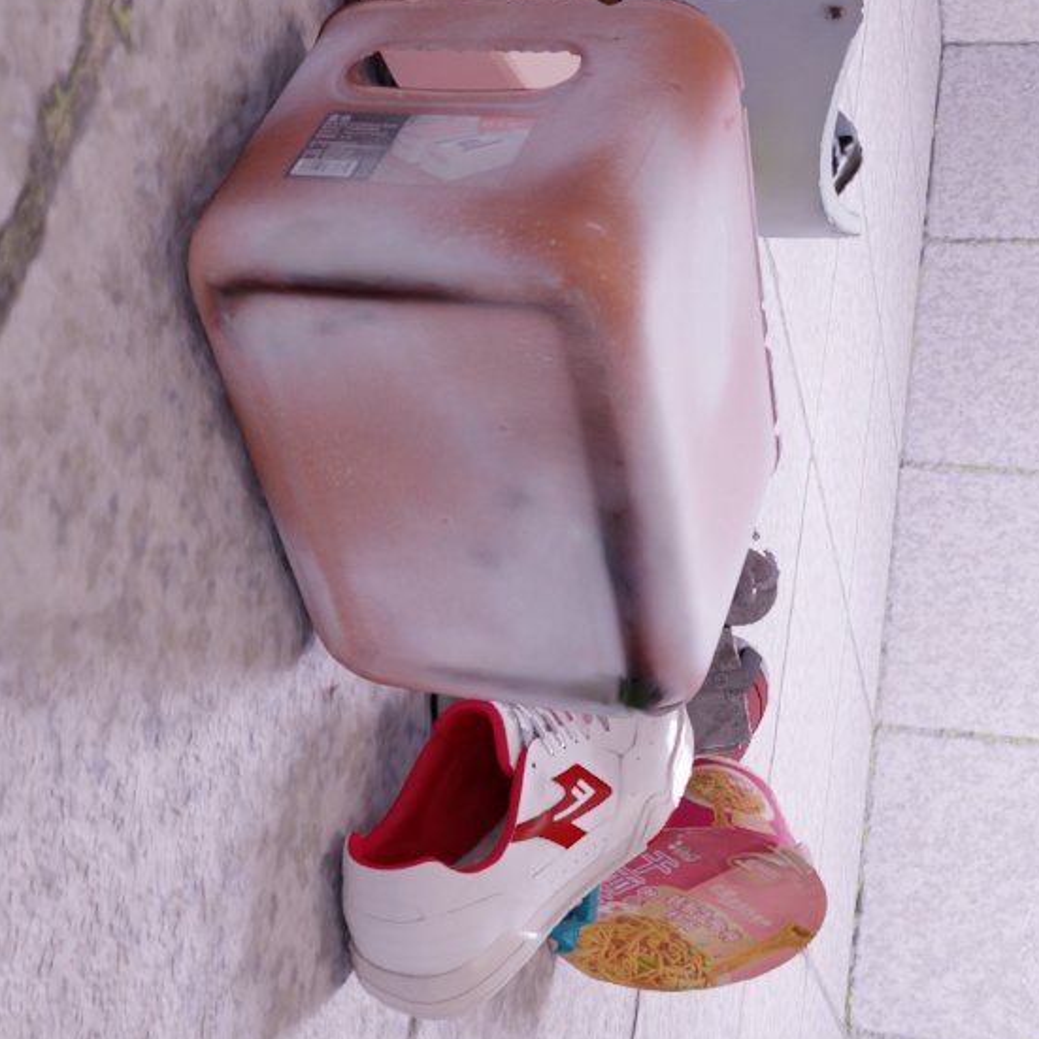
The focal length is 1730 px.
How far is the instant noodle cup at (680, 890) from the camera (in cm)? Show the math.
Edge pixels: (753, 773), (596, 980)
True size ~ 16.6 cm
Size in the image = sqrt((753 - 596)**2 + (980 - 773)**2) = 260 px
Distance = focal length * true size / size in the image = 1730 * 16.6 / 260 = 110.5 cm
